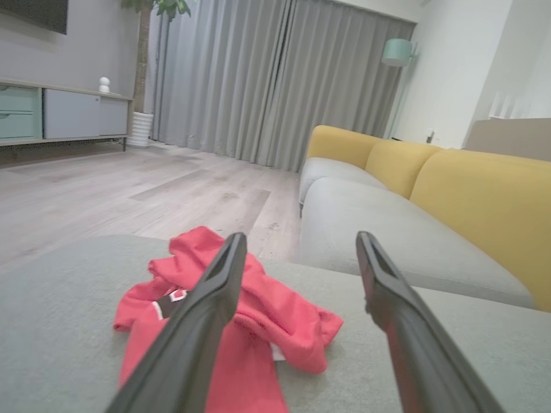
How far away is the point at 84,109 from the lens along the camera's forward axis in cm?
213.9

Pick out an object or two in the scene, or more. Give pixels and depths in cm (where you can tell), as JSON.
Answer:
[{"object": "yellow backrest", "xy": [535, 217], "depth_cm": 73.1}, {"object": "garment", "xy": [270, 315]}]

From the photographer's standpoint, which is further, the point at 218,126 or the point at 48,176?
the point at 218,126

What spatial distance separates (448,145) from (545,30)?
32.44 inches

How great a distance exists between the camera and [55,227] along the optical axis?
1180 millimetres

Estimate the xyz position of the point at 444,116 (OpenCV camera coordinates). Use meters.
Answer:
(1.270, -0.680, 2.025)

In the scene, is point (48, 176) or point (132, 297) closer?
point (132, 297)

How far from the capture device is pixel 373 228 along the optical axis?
0.780 metres

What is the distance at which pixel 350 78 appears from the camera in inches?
134.42

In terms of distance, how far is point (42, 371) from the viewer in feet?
0.703

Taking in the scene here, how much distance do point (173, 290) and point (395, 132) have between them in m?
3.313

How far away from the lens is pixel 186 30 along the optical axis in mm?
3444

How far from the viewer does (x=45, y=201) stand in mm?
1385

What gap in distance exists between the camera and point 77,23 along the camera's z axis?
2.336 meters

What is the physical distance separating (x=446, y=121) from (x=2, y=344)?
2.417 m

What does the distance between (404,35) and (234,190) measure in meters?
2.843

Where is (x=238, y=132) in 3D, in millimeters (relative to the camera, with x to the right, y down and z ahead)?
(-466, -941, 3687)
